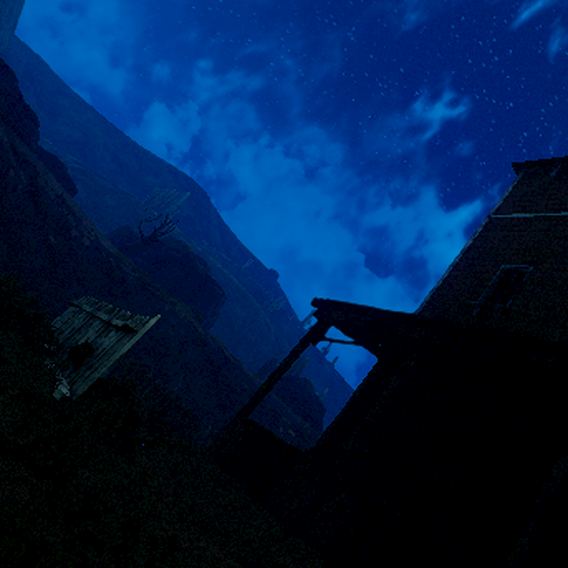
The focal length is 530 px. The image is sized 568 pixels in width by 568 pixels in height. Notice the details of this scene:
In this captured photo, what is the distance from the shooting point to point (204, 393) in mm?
27879

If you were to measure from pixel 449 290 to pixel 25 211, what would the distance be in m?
21.0

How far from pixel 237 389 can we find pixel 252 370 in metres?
30.9

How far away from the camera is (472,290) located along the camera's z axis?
11837mm

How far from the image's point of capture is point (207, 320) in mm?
42060

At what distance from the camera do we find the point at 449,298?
12188mm

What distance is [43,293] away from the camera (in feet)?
80.1

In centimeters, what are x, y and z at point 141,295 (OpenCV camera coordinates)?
(-708, 50, 2899)

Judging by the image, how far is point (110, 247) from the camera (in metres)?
31.7

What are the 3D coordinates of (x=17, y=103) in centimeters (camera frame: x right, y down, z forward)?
(-1457, -1020, 3170)

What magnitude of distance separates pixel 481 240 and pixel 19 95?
28979mm

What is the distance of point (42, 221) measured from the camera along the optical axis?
27.1m

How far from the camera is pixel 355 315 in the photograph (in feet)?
33.7

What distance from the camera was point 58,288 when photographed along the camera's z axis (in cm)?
2533

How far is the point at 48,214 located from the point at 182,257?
13.6 metres

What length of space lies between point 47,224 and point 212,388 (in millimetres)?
11296

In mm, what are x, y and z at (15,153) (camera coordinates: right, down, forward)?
(-12702, -6446, 27687)
